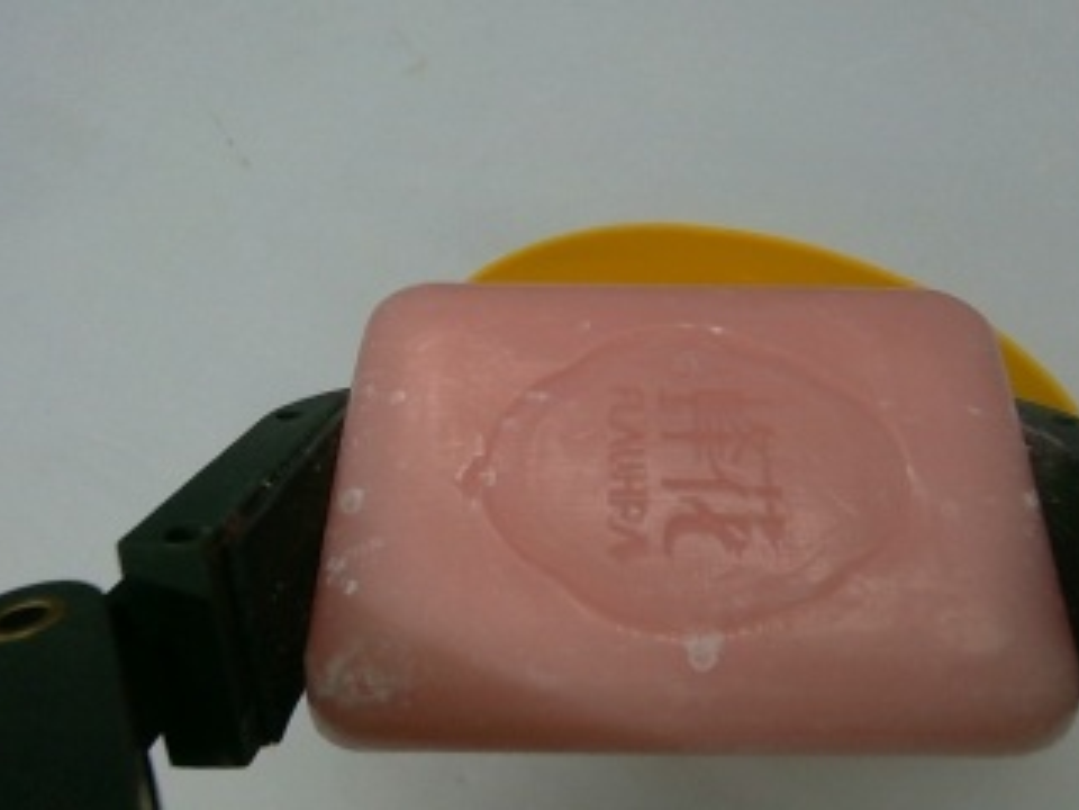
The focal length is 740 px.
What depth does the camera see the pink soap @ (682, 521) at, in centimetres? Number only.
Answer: 7.2
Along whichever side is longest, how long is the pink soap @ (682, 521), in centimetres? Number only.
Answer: 7.3
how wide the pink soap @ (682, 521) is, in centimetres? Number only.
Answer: 4.8
